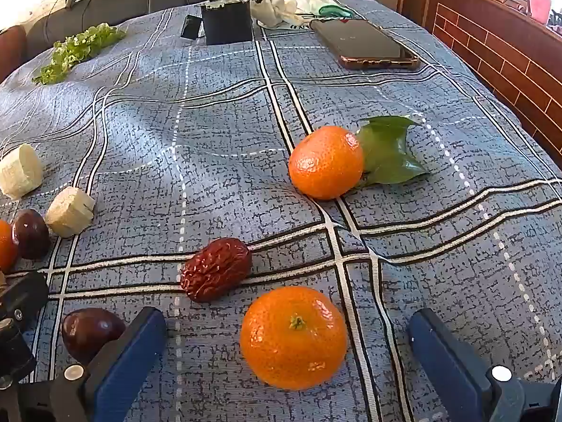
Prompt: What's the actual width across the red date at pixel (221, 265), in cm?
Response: 1.9 cm

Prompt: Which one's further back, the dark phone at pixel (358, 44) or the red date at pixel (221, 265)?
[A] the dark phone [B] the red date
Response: [A]

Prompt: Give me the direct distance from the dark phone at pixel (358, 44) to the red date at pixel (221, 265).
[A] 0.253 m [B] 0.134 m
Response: [A]

